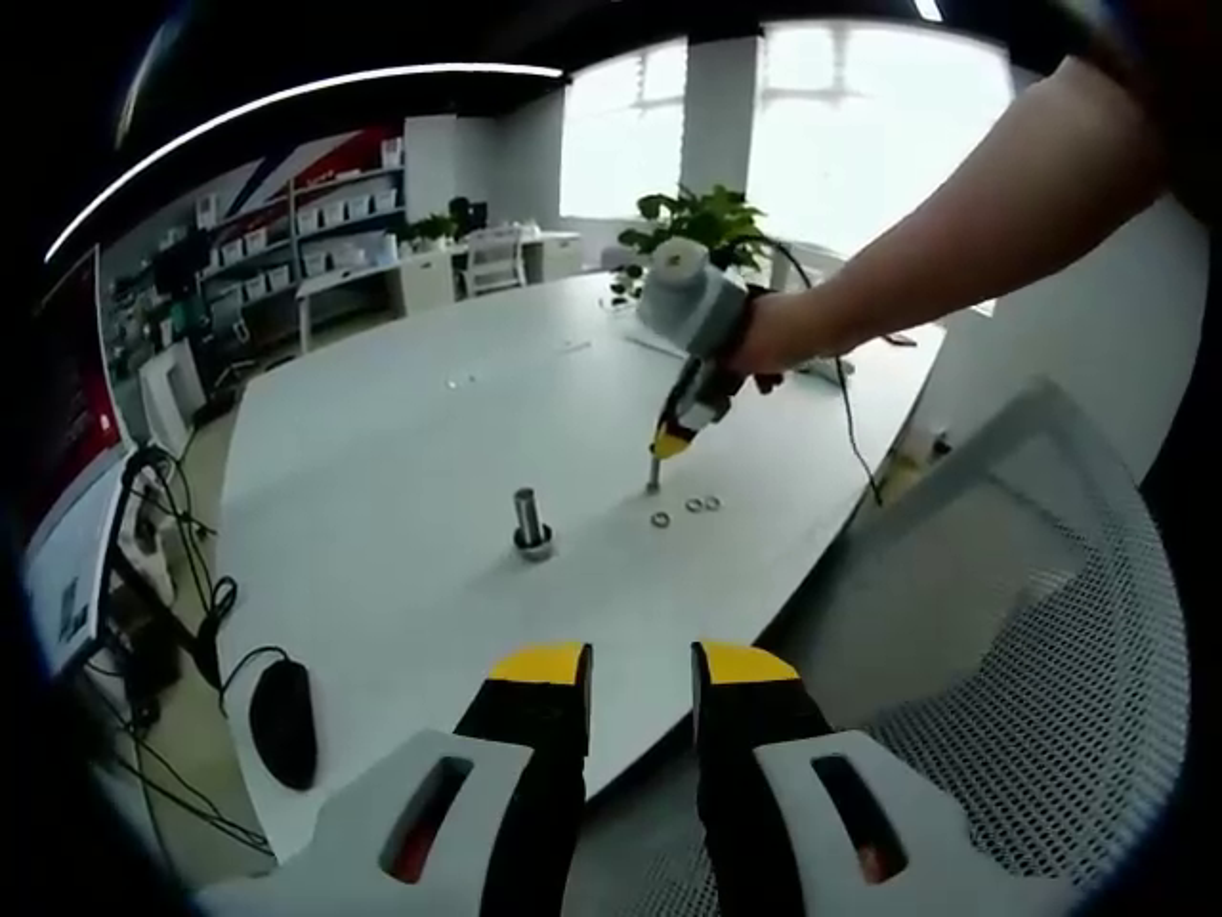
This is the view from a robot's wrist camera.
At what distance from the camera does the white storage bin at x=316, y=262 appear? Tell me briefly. Maybe 3506mm.
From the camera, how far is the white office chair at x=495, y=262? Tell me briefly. Roughly 2960mm.
